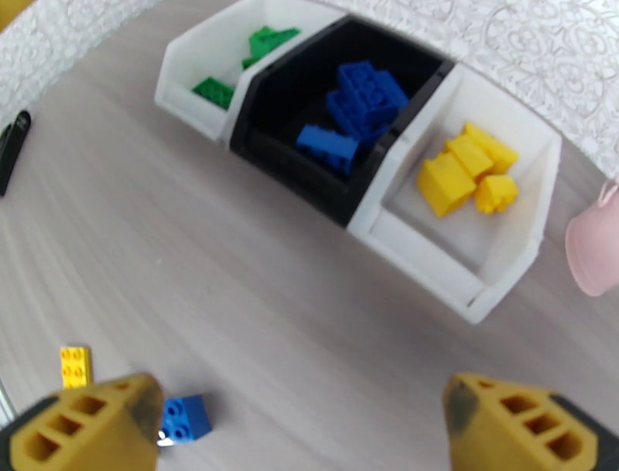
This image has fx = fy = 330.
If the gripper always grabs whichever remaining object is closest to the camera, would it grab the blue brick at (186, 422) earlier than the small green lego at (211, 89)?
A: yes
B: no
A
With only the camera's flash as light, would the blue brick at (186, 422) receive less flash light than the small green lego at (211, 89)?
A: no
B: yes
A
